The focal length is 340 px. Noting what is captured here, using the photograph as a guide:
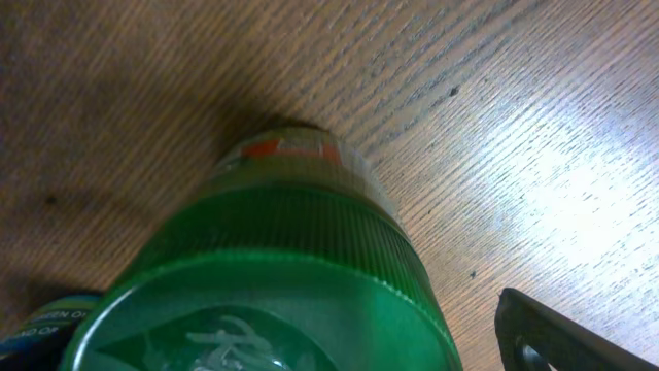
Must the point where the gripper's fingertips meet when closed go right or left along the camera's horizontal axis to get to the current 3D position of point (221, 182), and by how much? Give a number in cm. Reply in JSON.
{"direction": "left", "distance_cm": 2.2}

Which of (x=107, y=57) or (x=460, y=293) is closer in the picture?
(x=107, y=57)

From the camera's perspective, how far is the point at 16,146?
0.401 ft

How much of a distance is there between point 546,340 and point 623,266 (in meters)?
0.116

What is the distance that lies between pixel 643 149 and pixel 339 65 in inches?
4.84

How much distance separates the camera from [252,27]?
0.361ft

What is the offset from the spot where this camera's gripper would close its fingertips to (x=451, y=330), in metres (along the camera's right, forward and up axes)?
(0.060, 0.065, -0.035)

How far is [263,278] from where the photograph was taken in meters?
0.049

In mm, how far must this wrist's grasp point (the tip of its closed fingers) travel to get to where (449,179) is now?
71

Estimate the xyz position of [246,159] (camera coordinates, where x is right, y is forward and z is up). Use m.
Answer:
(-0.020, 0.085, 0.006)

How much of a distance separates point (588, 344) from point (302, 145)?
0.077m

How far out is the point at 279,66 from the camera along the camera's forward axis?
0.115 metres

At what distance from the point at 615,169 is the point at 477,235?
0.059 meters

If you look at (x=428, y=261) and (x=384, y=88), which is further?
(x=428, y=261)

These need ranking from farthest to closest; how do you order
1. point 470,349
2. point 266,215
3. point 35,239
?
point 470,349
point 35,239
point 266,215

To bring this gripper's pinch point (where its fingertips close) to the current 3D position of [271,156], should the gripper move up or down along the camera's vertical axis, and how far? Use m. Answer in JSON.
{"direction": "up", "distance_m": 0.042}

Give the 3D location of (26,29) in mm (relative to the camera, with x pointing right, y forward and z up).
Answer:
(-98, 108, 51)

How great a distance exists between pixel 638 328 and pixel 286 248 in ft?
0.669

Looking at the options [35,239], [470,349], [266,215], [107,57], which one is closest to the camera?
[266,215]

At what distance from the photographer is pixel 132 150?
0.406 ft

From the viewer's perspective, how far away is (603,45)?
0.115 m

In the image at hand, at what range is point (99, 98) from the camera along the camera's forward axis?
0.117 meters

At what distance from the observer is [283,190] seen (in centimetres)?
6.5

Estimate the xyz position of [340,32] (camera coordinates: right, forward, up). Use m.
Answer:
(0.005, 0.111, 0.051)

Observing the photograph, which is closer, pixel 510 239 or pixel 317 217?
pixel 317 217

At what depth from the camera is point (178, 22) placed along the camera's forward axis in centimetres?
10.9

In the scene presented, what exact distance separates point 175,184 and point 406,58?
97mm
